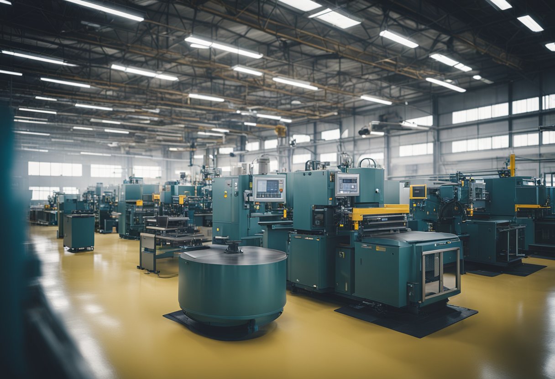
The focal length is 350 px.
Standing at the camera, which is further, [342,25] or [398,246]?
[342,25]

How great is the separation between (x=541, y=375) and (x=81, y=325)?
15.7 feet

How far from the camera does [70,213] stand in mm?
11367

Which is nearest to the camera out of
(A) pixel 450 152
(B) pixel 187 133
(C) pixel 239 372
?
(C) pixel 239 372

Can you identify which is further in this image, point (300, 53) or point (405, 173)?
point (405, 173)

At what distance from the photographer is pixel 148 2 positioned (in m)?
8.75

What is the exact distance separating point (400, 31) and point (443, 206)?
5495mm

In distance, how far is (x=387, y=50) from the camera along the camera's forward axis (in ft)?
36.9

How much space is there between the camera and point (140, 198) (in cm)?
1174

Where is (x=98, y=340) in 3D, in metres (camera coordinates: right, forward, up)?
(-1.90, 3.75, -1.61)

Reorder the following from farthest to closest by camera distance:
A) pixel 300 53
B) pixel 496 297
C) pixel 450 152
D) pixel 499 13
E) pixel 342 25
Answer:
pixel 450 152 > pixel 300 53 > pixel 499 13 > pixel 342 25 > pixel 496 297

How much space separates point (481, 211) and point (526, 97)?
22.1 ft

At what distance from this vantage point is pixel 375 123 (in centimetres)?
1268

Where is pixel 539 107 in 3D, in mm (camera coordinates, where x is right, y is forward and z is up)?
(8957, 12023, 2814)

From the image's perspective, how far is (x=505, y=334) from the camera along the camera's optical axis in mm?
4020

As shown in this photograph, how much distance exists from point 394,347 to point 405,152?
1367cm

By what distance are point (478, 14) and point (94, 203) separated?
15.7 meters

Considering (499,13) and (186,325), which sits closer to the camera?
(186,325)

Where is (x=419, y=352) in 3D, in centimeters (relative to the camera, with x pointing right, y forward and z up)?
(141, 351, -163)

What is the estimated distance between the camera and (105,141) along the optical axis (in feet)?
75.0

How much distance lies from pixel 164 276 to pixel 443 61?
8.65 meters

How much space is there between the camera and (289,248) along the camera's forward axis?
5.70 metres

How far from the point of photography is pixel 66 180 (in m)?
23.8
